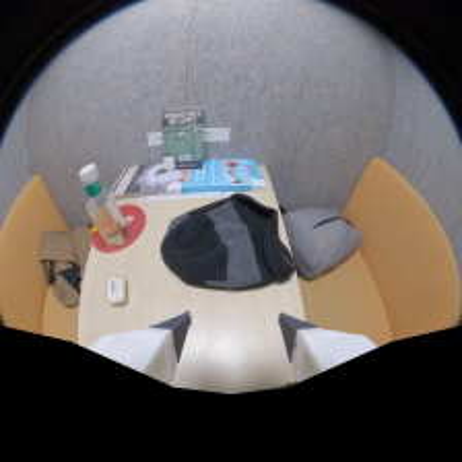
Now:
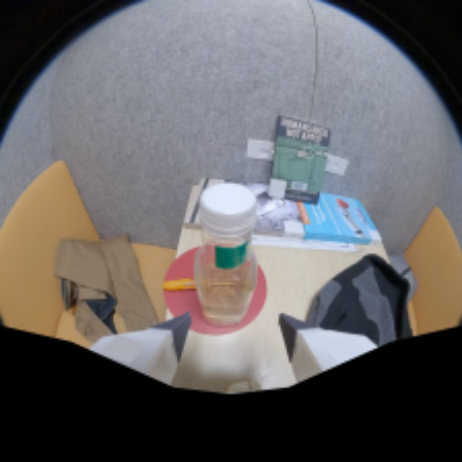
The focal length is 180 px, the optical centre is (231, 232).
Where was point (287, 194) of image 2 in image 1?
[177, 165]
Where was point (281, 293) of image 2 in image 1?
[153, 227]
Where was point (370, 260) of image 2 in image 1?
[233, 198]
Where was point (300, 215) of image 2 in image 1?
[182, 177]
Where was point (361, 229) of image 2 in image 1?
[242, 179]
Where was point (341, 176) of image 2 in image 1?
[227, 142]
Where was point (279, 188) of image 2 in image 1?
[170, 162]
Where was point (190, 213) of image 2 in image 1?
[112, 190]
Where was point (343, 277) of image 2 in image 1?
[196, 211]
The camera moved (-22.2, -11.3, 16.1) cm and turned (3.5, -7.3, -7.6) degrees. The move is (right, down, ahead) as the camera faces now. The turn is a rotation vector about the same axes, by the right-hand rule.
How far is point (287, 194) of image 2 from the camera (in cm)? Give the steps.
Match in image 1: (177, 165)
Lens distortion: too large to triangulate
Depth ≈ 43.2 cm
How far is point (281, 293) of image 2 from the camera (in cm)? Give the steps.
Match in image 1: (153, 227)
Lens distortion: too large to triangulate
Depth ≈ 28.5 cm
